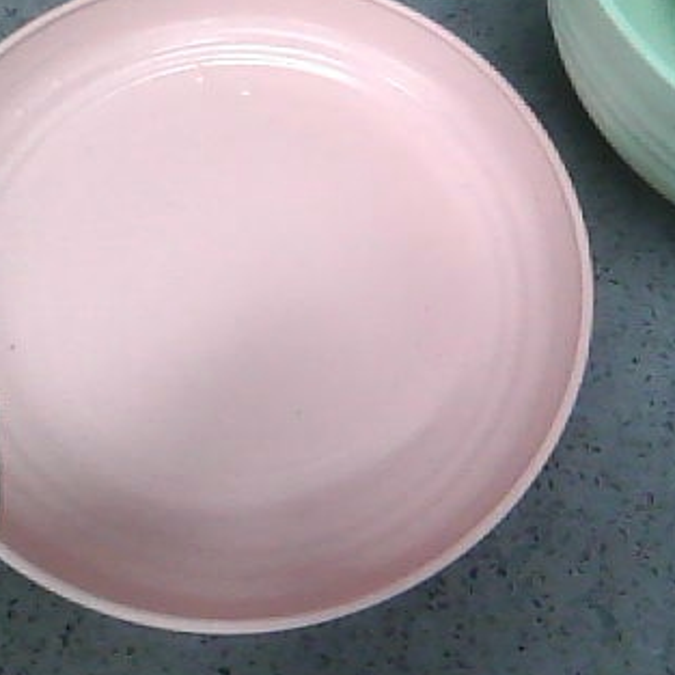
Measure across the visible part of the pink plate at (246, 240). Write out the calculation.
True span: about 19.5 cm
Opposite edges: (61, 7), (416, 581)
Span in the image = sqrt((416 - 61)^2 + (581 - 7)^2) = 675 px
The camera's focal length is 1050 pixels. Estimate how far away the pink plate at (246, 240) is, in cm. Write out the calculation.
Distance = focal length * true span / span in the image = 1050 * 19.5 / 675 = 30.3 cm
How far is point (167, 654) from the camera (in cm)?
27.1
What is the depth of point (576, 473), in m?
0.30
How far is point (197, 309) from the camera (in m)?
0.31
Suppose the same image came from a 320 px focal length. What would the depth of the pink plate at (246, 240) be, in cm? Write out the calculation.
Distance = focal length * true span / span in the image = 320 * 19.5 / 675 = 9.2 cm
